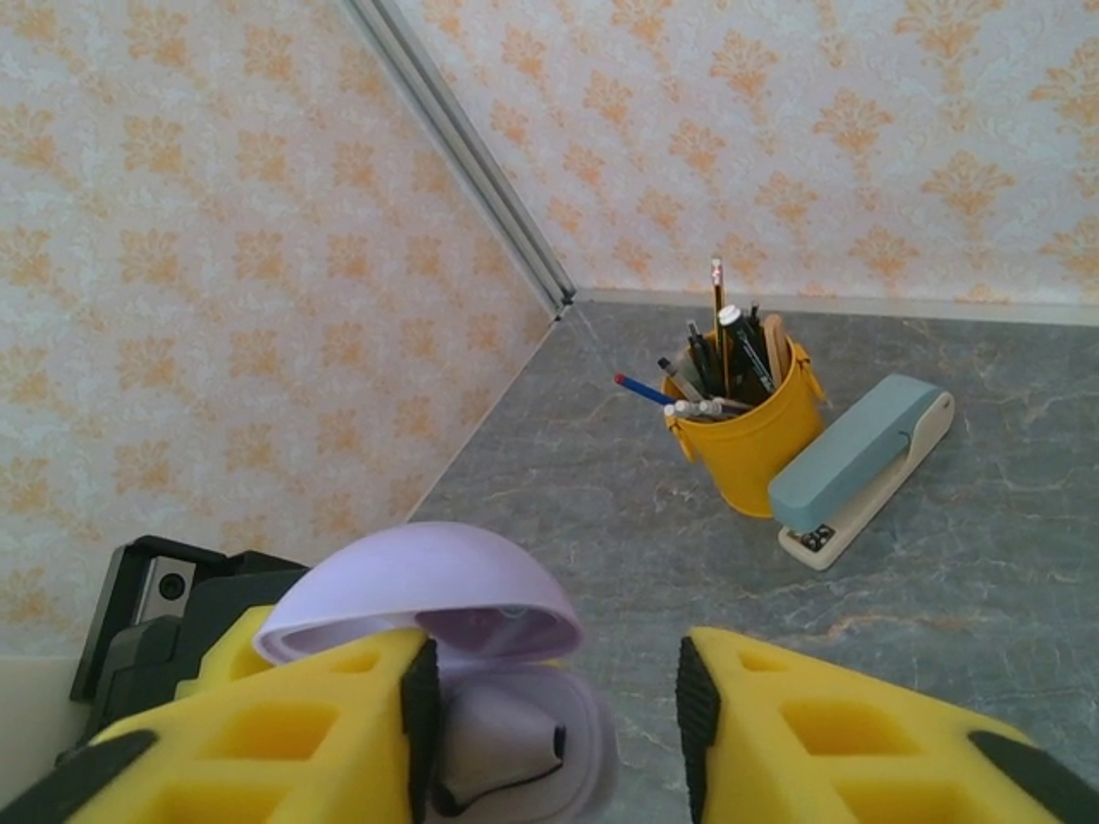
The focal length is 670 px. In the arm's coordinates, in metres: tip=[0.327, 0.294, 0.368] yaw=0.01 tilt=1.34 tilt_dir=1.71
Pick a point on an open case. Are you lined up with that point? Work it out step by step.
Open case: pixel (516, 740)
Spot straight below the gripper: (559, 658)
Error right in the image ≈ -0.005 m
Error up in the image ≈ -0.011 m
Image right, in the arm's axes = (cos(yaw), sin(yaw)) = (cos(0.01), sin(0.01)) = (1.000, 0.010)
Image up, in the arm's axes = (-sin(yaw), cos(yaw)) = (-0.010, 1.000)
Move = error right * image right + error up * image up = -0.005 * (1.000, 0.010) + (-0.011) * (-0.010, 1.000) = (-0.005, -0.011) m
New position = tip + move = (0.327, 0.294) + (-0.005, -0.011) = (0.322, 0.283) m
Distance to move = sqrt((-0.005)^2 + (-0.011)^2) = 0.012 m
Lined up (within 0.02 m)? 0.012 < 0.02, so yes
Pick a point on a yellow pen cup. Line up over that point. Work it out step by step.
Yellow pen cup: pixel (740, 428)
Spot straight below the gripper: (559, 658)
Error right in the image ≈ 0.002 m
Error up in the image ≈ 0.271 m
Image right, in the arm's axes = (cos(yaw), sin(yaw)) = (cos(0.01), sin(0.01)) = (1.000, 0.010)
Image up, in the arm's axes = (-sin(yaw), cos(yaw)) = (-0.010, 1.000)
Move = error right * image right + error up * image up = 0.002 * (1.000, 0.010) + 0.271 * (-0.010, 1.000) = (-0.001, 0.271) m
New position = tip + move = (0.327, 0.294) + (-0.001, 0.271) = (0.326, 0.565) m
Distance to move = sqrt((-0.001)^2 + 0.271^2) = 0.271 m
Lined up before moving (within 0.02 m)? 0.271 >= 0.02, so no
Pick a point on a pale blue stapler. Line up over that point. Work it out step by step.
Pale blue stapler: pixel (861, 459)
Spot straight below the gripper: (559, 658)
Error right in the image ≈ 0.063 m
Error up in the image ≈ 0.258 m
Image right, in the arm's axes = (cos(yaw), sin(yaw)) = (cos(0.01), sin(0.01)) = (1.000, 0.010)
Image up, in the arm's axes = (-sin(yaw), cos(yaw)) = (-0.010, 1.000)
Move = error right * image right + error up * image up = 0.063 * (1.000, 0.010) + 0.258 * (-0.010, 1.000) = (0.060, 0.259) m
New position = tip + move = (0.327, 0.294) + (0.060, 0.259) = (0.387, 0.553) m
Distance to move = sqrt(0.060^2 + 0.259^2) = 0.266 m
Lined up before moving (within 0.02 m)? 0.266 >= 0.02, so no
